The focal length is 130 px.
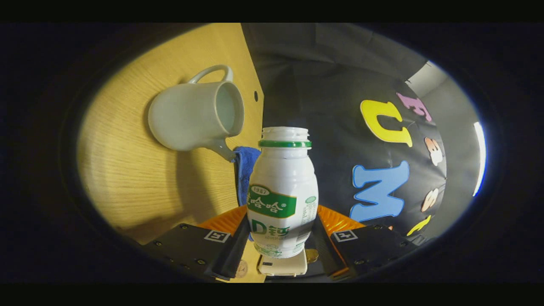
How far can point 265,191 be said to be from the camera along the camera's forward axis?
8.9 cm

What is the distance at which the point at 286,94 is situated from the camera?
1.803ft

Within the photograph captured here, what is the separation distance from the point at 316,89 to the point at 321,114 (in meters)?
0.181

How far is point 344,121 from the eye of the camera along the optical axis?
487mm

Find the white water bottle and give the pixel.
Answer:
(282, 191)

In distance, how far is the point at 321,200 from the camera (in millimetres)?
462

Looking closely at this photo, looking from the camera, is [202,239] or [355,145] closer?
[202,239]

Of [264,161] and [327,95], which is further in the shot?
[327,95]

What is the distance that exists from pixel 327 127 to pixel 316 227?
508 mm

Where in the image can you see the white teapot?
[193, 116]

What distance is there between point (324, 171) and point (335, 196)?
128mm

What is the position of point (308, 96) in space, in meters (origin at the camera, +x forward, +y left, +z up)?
(0.528, -0.176, 0.371)

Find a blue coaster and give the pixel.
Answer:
[246, 170]

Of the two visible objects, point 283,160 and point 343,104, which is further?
point 343,104

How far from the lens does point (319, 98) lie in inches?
20.32

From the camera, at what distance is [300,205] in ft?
0.293

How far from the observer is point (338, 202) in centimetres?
45.0

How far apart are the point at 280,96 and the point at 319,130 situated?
0.898 ft

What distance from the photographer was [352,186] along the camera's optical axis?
0.451m

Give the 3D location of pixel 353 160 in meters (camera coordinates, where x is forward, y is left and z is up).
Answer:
(0.466, -0.345, 0.011)
